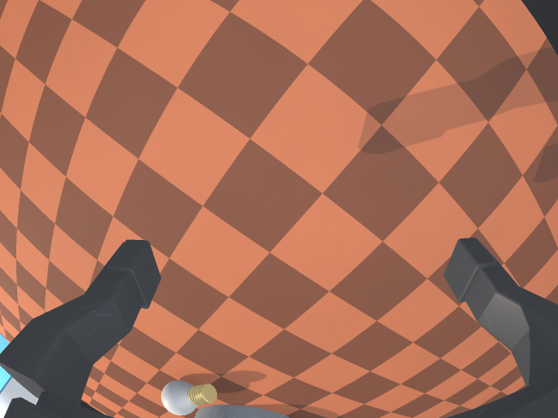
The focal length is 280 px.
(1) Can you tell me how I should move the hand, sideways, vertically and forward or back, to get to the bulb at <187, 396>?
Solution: Left 8.2 cm; down 15.5 cm; forward 1.0 cm.
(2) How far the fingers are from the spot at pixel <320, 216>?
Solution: 4.4 cm.
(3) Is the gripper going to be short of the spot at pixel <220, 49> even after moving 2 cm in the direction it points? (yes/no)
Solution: Yes.
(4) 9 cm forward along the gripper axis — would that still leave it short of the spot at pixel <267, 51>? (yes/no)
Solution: No.
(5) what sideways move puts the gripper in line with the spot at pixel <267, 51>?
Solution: Left 1.5 cm.
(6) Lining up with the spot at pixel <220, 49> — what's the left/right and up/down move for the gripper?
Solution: Left 3.5 cm; up 6.7 cm.
